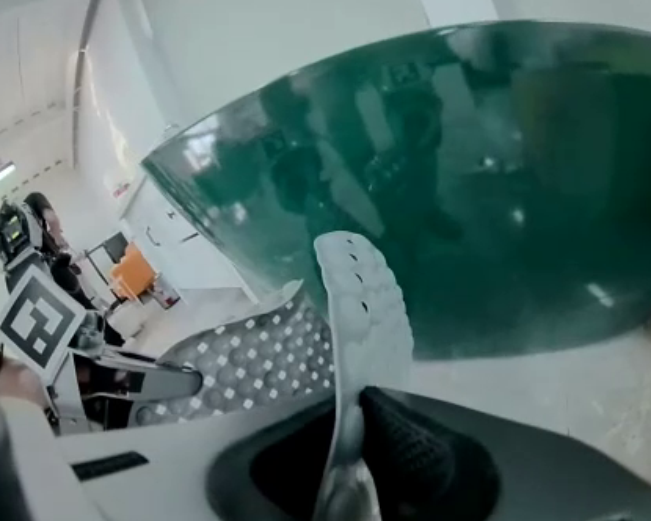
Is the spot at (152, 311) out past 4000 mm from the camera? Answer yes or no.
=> no
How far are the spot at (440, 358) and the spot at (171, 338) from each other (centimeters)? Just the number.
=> 158.1
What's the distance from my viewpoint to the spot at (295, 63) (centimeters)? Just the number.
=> 91.6
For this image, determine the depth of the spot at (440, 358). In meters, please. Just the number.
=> 0.455
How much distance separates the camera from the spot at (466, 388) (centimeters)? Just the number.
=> 39.1
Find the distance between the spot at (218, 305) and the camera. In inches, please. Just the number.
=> 54.2
